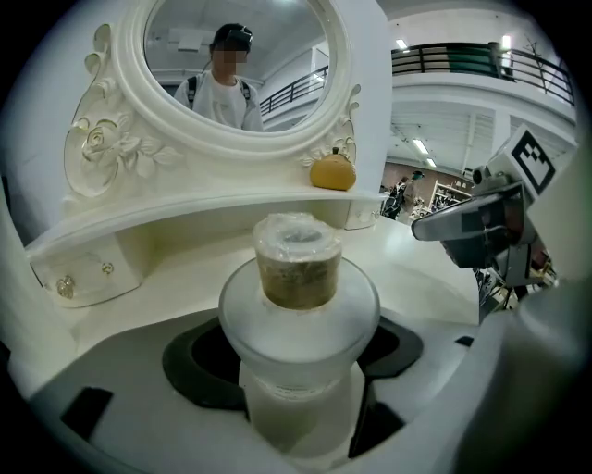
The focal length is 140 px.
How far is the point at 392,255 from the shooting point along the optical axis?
24.6 centimetres

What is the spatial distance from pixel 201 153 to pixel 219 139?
37mm

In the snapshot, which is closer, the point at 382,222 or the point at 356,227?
the point at 356,227

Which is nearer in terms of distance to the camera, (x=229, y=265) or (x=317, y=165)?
(x=229, y=265)

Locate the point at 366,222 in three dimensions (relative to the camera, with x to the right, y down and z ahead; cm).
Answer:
(18.3, -3.6, 34.1)

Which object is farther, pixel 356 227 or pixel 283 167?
pixel 356 227

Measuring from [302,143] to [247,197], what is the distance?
19.9 cm

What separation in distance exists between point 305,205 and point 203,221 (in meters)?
0.219

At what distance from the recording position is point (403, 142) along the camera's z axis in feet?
10.348

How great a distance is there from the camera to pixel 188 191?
0.614 ft

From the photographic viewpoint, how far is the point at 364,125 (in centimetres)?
37.5

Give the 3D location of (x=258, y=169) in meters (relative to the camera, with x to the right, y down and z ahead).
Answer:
(-0.073, -0.127, 0.247)

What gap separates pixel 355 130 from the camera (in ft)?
1.152

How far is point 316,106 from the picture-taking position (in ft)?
0.897

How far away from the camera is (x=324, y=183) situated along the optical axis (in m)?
0.263

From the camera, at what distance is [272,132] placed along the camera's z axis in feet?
0.747

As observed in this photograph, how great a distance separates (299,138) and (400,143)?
5204mm

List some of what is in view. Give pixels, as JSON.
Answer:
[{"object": "single small bottle", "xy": [299, 319]}]
